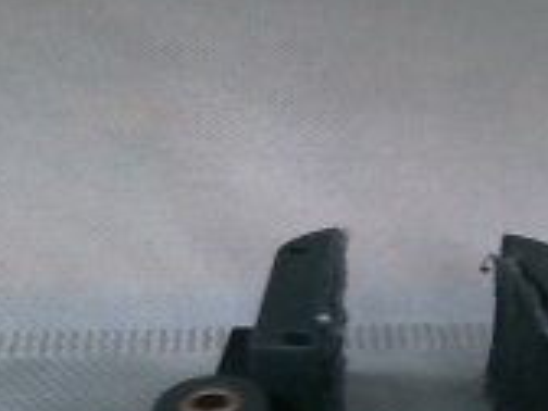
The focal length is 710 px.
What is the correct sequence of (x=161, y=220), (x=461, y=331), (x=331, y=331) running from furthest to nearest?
1. (x=161, y=220)
2. (x=461, y=331)
3. (x=331, y=331)

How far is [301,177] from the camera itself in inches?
5.37

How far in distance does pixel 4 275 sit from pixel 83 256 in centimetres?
1.2

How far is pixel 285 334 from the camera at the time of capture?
0.247ft

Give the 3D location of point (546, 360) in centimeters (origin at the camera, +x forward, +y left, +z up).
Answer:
(7.4, -3.0, -1.7)

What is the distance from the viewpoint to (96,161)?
139mm

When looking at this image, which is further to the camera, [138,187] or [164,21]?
[164,21]

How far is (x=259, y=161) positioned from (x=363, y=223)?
0.087 ft

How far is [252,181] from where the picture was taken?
0.438 ft

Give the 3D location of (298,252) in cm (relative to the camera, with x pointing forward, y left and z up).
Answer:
(9.4, -0.4, -0.6)

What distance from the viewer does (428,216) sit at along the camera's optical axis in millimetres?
130

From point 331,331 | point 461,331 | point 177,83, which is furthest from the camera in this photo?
point 177,83

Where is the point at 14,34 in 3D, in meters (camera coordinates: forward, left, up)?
(0.159, 0.053, 0.035)

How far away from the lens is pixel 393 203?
0.132 meters

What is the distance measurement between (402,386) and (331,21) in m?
0.096

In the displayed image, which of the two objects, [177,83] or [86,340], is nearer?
[86,340]

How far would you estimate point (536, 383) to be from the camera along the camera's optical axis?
0.076 meters

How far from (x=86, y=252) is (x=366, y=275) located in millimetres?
45

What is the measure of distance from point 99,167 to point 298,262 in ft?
0.198

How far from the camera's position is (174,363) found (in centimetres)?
9.5

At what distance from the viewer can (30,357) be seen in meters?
0.096

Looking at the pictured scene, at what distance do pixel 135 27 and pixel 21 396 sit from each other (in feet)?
0.303

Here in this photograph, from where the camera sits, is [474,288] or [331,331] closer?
[331,331]
